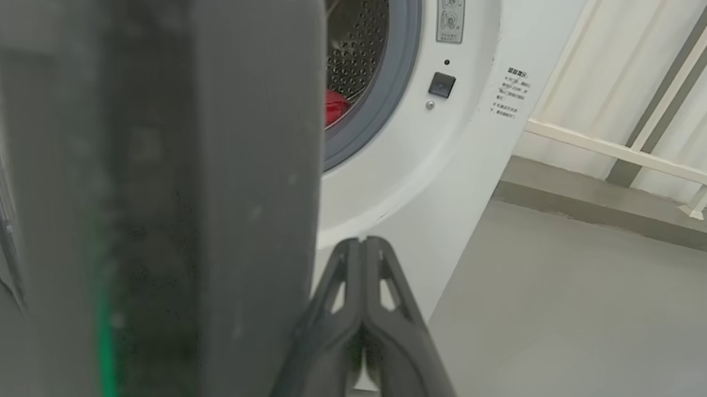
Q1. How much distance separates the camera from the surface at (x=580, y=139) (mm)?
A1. The surface at (x=580, y=139) sits about 1365 mm away.

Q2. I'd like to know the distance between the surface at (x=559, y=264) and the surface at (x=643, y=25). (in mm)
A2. My estimate is 728 mm.

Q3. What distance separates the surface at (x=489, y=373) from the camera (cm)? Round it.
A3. I'd estimate 78 cm.

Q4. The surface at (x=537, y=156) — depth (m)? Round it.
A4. Estimated at 1.49 m.

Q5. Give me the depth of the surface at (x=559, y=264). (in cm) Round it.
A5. Roughly 116 cm from the viewpoint.

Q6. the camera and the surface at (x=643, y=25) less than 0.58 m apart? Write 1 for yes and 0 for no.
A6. 0

